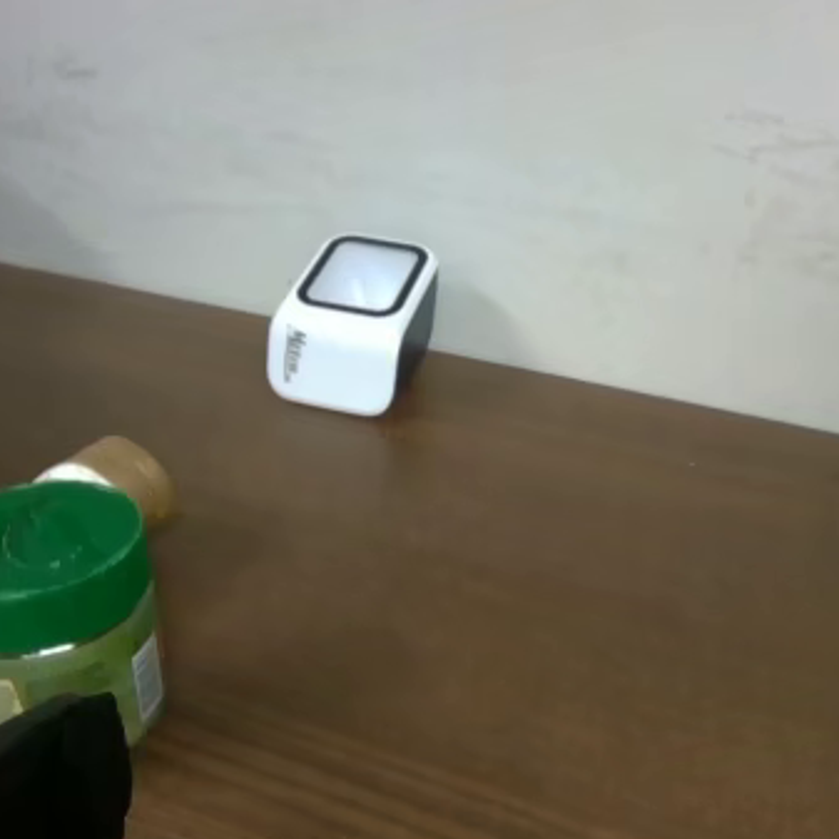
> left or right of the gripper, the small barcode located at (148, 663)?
Left
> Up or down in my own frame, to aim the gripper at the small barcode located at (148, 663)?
Down
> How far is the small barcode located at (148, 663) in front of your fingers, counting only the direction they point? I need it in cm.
~15.4 centimeters
